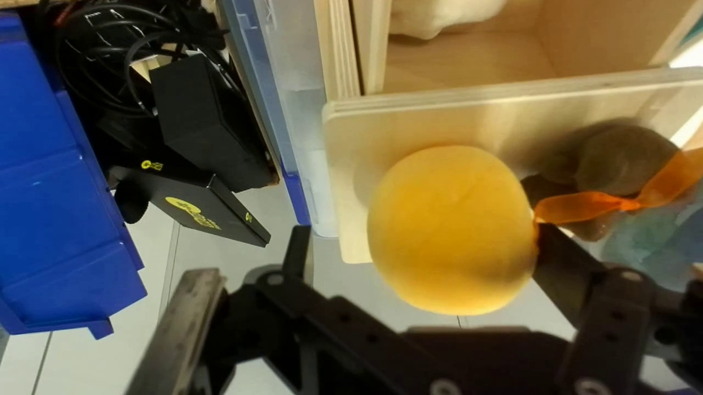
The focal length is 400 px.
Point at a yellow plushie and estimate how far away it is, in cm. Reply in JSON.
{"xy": [452, 246], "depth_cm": 14.4}
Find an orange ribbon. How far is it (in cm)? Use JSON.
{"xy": [574, 207], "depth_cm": 15.5}
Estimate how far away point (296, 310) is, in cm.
9.6
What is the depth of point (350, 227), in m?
0.23
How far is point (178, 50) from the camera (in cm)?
40.0
